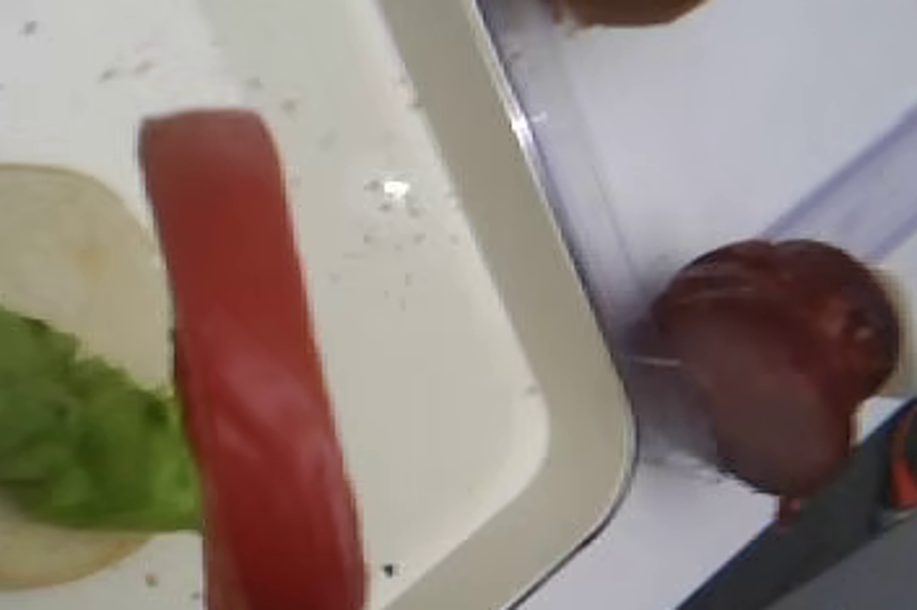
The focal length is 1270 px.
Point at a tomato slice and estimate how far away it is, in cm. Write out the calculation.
Location: (281, 517)
Edges: (188, 430), (330, 409)
Span in pixels = √((330 - 188)² + (430 - 409)²) = 144 px
Actual span ≈ 1.2 cm
Depth = focal length · actual span / span in pixels = 1270 · 1.2 / 144 = 10.6 cm
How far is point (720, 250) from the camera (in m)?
0.334
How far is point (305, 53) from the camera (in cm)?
29.7
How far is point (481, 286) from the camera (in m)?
0.334
